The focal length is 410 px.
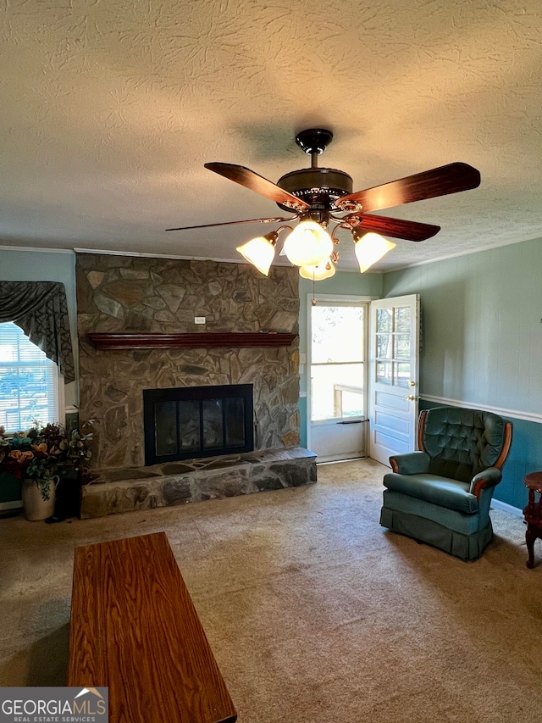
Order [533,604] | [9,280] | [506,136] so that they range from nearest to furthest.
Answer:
1. [506,136]
2. [533,604]
3. [9,280]

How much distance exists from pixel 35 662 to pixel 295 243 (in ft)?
7.77

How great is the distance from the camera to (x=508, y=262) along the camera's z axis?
12.3ft

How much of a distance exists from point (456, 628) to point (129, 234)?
11.4 ft

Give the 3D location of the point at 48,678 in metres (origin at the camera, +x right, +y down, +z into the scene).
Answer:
(-1.05, 1.50, 1.96)

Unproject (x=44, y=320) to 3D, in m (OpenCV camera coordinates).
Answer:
(-2.10, -0.38, 3.83)

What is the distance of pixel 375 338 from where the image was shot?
525cm

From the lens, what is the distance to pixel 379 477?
474 cm

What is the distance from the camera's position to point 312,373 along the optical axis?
17.2 feet

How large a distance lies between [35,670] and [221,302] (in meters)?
3.37

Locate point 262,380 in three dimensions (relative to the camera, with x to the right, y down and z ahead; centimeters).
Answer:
(-9, 22, 477)

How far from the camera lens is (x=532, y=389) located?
3.57 meters

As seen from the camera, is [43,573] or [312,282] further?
[312,282]

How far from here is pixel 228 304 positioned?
457 cm

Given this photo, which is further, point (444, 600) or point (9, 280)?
point (9, 280)

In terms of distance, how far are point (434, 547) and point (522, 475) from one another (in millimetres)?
1229

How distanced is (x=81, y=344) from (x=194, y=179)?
247 centimetres

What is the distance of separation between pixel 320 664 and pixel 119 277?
358 centimetres

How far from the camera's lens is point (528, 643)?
7.07 feet

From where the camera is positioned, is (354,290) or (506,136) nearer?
(506,136)

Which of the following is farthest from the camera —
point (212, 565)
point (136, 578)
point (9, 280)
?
point (9, 280)

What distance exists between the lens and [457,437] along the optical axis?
3.56m

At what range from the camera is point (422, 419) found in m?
3.80
